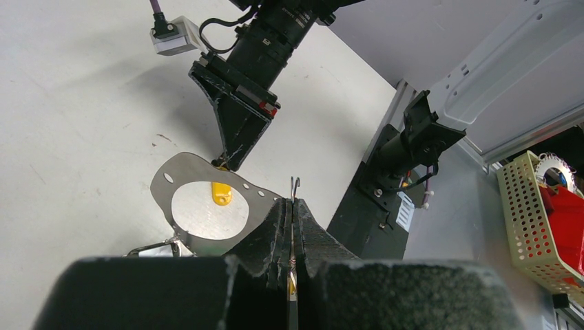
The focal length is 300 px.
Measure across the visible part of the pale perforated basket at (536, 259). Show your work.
True span ≈ 29.2 cm
Edge pixels: (507, 164), (557, 293)
Span in pixels = sqrt((557 - 507)^2 + (293 - 164)^2) = 138 px
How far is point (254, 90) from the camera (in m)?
0.314
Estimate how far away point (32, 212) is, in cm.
26.1
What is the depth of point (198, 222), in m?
0.330
